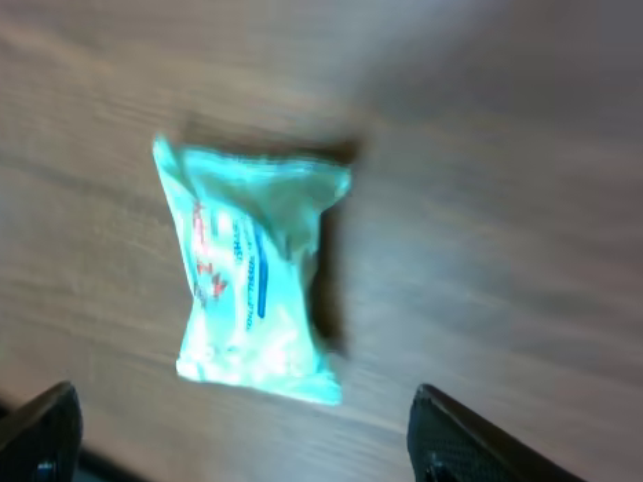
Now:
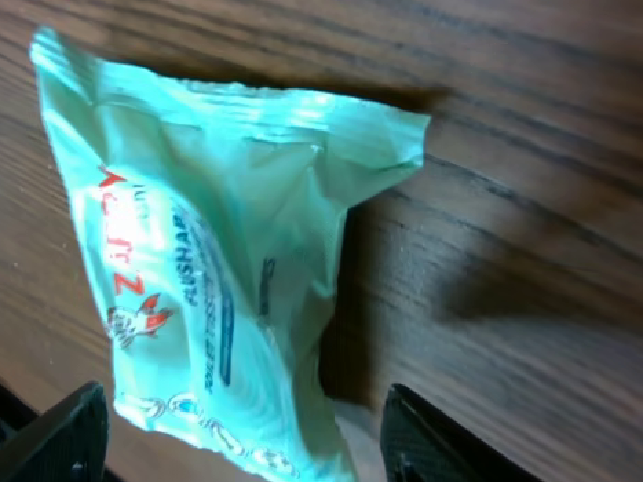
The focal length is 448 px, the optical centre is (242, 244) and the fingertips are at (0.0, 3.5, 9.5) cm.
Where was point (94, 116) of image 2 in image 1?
[187, 178]
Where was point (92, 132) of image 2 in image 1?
[188, 186]
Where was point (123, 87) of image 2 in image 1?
[203, 162]
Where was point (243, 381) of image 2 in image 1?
[273, 309]
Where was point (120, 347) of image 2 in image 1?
[200, 305]
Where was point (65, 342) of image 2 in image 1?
[109, 349]
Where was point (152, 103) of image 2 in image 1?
[218, 169]
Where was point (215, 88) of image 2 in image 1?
[253, 161]
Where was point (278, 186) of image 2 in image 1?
[286, 202]
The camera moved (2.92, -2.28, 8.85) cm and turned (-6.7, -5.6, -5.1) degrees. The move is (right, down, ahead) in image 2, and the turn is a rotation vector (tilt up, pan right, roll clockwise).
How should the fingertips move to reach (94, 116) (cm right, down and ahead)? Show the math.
Same point in image 1: (187, 178)
Lens distortion: small
Without the rotation = (187, 178) rotated by (6.7, 5.6, 5.1) degrees = (239, 121)
Shift in x = 239 - 94 = 145 px
Pixels from centre = 239 - 242 = -3 px
Depth = (focal length · move right - pixels from centre · move ahead) / shift = (448 · 2.92 - (-3) · 8.85) / 145 = (1308.16 - (-26.55)) / 145 = 1334.71 / 145 = 9.2 cm
Right of the camera = (x - centre x) · depth / focal length = (94 - 242) · 9.2 / 448 = -3.0 cm
Down from the camera = (y - centre y) · depth / focal length = (116 - 244) · 9.2 / 448 = -2.6 cm
From the fingertips = (right, down, depth) - fingertips = (-3.0, -2.6, 9.2) - (0.0, 3.5, 9.5) = (-3.0, -6.1, -0.3) cm
Between the fingers? no
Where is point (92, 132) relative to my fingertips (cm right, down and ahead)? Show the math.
Same point in image 1: (188, 186)
Lens distortion: small
Without the rotation = (188, 186) rotated by (6.7, 5.6, 5.1) degrees = (239, 130)
Shift in x = 239 - 92 = 147 px
Pixels from centre = 239 - 242 = -3 px
Depth = (focal length · move right - pixels from centre · move ahead) / shift = (448 · 2.92 - (-3) · 8.85) / 147 = (1308.16 - (-26.55)) / 147 = 1334.71 / 147 = 9.1 cm
Right of the camera = (x - centre x) · depth / focal length = (92 - 242) · 9.1 / 448 = -3.0 cm
Down from the camera = (y - centre y) · depth / focal length = (132 - 244) · 9.1 / 448 = -2.3 cm
From the fingertips = (right, down, depth) - fingertips = (-3.0, -2.3, 9.1) - (0.0, 3.5, 9.5) = (-3.0, -5.8, -0.4) cm
Between the fingers? no
